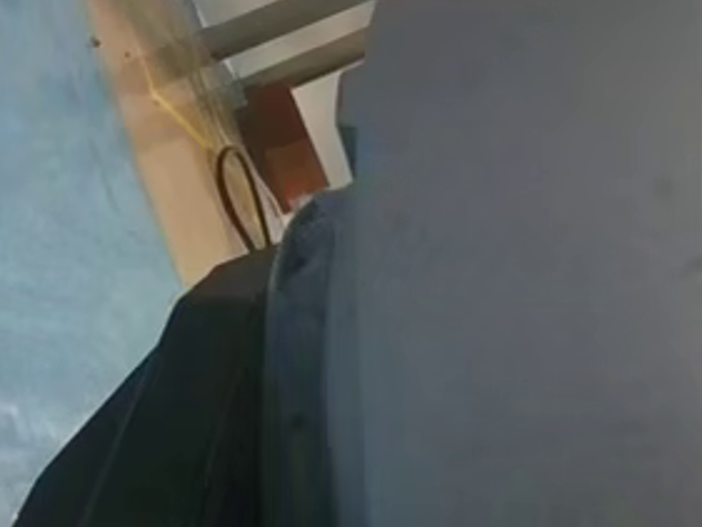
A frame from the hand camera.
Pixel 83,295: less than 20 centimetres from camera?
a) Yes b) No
b

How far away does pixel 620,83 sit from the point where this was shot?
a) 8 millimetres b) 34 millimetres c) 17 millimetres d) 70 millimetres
d

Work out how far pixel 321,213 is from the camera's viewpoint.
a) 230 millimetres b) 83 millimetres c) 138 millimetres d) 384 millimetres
b

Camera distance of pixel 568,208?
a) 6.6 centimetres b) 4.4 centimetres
a

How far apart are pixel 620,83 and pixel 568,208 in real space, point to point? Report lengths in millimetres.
11 millimetres

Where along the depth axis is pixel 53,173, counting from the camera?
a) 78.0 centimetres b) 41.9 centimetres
b

